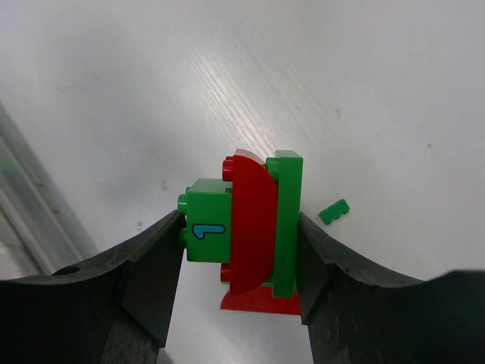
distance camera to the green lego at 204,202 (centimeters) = 12
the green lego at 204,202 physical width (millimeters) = 18
